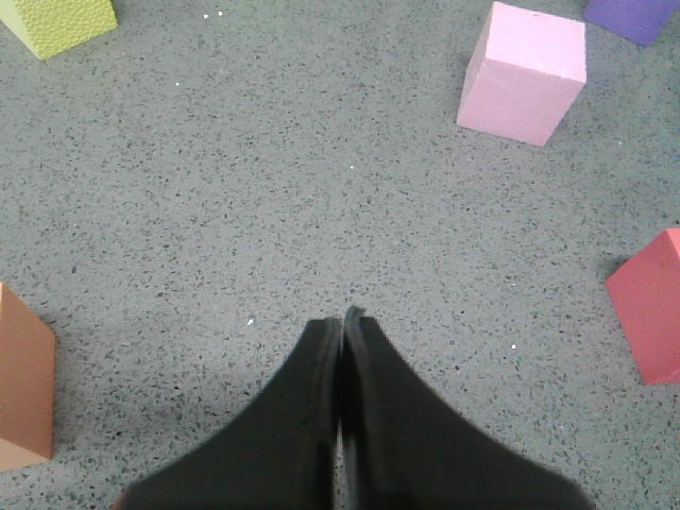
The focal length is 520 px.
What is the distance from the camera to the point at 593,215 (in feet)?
1.104

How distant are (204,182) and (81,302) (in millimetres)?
97

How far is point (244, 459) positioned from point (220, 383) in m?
0.205

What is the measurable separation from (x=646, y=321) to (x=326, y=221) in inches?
7.13

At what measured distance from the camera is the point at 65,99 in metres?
0.344

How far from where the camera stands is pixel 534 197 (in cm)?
34.0

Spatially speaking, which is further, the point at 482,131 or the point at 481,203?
the point at 482,131

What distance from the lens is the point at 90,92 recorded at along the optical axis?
1.146ft

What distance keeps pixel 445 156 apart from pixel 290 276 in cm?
13.7

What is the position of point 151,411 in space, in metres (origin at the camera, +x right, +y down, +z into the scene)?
(-0.089, 0.085, 0.247)

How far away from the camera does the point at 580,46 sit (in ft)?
1.086

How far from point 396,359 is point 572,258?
0.835ft

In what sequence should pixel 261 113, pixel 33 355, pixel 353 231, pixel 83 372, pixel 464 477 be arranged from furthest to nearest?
pixel 261 113 > pixel 353 231 > pixel 83 372 > pixel 33 355 > pixel 464 477

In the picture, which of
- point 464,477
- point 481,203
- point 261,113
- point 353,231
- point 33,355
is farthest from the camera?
point 261,113

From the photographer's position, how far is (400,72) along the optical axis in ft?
1.281

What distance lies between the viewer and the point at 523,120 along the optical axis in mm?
349

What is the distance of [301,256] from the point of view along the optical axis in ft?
0.982

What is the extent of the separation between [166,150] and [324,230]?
11.4 cm

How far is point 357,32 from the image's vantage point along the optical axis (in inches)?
16.16

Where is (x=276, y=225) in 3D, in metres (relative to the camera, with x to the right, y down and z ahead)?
(-0.038, -0.003, 0.308)

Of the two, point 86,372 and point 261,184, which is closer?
point 86,372

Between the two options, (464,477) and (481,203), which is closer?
(464,477)

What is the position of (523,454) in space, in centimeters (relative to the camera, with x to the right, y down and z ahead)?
(8.8, 10.7, 25.3)
